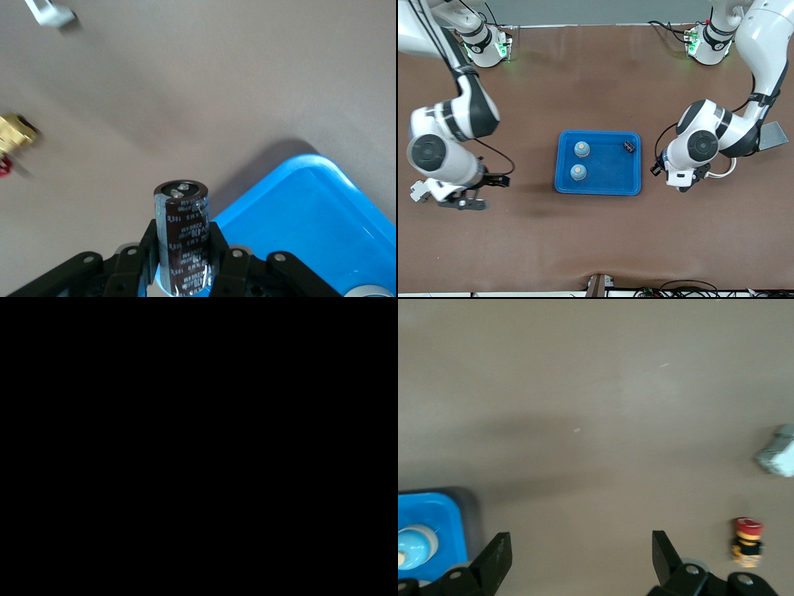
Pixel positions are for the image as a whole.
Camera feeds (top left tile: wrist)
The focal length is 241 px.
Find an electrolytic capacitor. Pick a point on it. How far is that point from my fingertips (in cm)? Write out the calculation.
Where the fingertips would meet: pixel (184, 241), depth ~ 16.4 cm
Electrolytic capacitor: pixel (182, 216), depth ~ 12.2 cm
Forward = object depth - fingertip depth = 12.2 - 16.4 = -4.2 cm
Right of the fingertips ~ 0.2 cm
Down from the fingertips ~ -2.9 cm
Distance = sqrt(forward**2 + right**2 + down**2) = sqrt((-4.2)**2 + 0.2**2 + (-2.9)**2) = 5.1 cm
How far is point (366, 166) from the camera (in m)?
0.262
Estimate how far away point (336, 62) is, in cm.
23.2
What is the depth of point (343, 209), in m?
0.276
